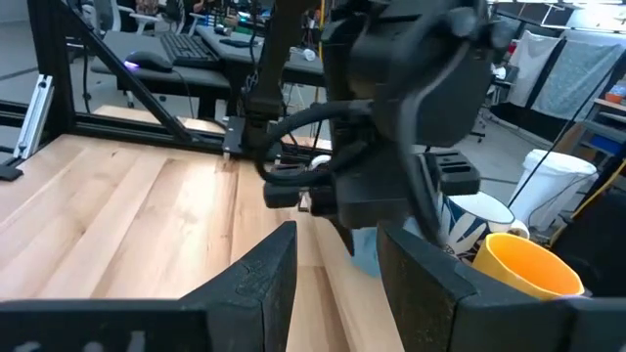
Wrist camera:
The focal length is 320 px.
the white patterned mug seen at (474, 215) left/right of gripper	right
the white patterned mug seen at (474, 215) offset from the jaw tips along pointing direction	22.4 centimeters
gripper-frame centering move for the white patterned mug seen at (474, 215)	17.4 centimeters to the right / 10.9 centimeters down
